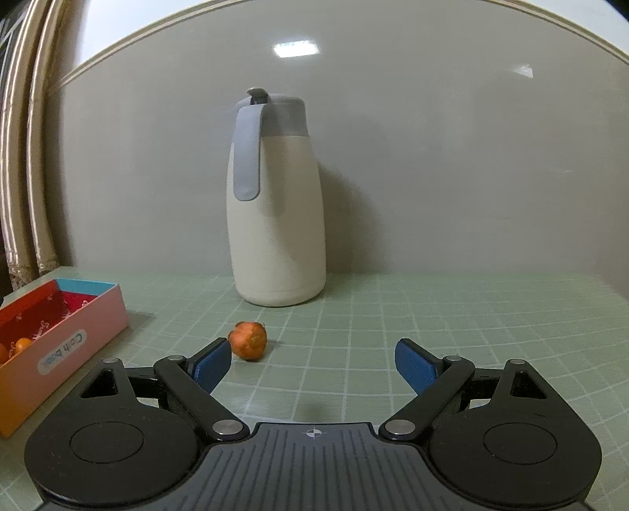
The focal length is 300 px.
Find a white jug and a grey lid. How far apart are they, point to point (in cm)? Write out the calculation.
White jug: pixel (276, 231), depth ≈ 33.4 cm
Grey lid: pixel (265, 114), depth ≈ 29.1 cm
Gap in the image plane ≈ 12.9 cm
Depth gap = 33.4 − 29.1 = 4.3 cm
Distance = √(gap in the image plane² + depth gap²) = √(12.9² + 4.3²) = 13.6 cm
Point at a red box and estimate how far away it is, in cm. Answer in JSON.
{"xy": [70, 318], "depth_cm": 22.7}
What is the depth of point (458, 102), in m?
0.375
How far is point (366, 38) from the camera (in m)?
0.366
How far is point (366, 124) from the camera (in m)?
0.418
